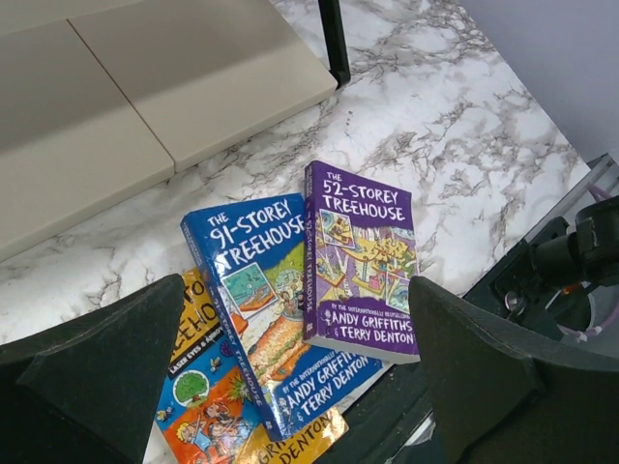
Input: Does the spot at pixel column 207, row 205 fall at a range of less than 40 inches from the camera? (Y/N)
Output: Y.
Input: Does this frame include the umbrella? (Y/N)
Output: N.
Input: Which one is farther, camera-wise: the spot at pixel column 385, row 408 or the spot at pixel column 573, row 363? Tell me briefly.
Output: I'd go with the spot at pixel column 385, row 408.
